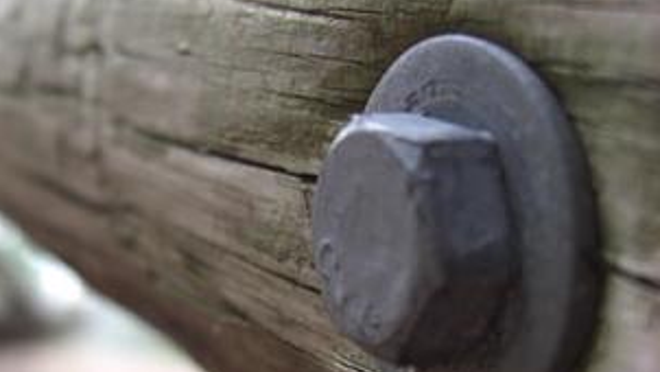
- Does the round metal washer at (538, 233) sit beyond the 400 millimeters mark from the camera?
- No
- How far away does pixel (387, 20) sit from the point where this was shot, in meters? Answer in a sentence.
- Measured from the camera, pixel (387, 20) is 0.269 meters away.
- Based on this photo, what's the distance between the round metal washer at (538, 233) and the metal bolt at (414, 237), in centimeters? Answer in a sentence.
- The distance from the round metal washer at (538, 233) to the metal bolt at (414, 237) is 1.5 centimeters.
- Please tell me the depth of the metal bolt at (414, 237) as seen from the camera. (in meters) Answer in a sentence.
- From the lens, the metal bolt at (414, 237) is about 0.234 meters away.
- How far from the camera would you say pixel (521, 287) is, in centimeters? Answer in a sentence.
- Pixel (521, 287) is at a depth of 23.5 centimeters.
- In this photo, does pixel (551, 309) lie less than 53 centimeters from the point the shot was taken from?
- Yes
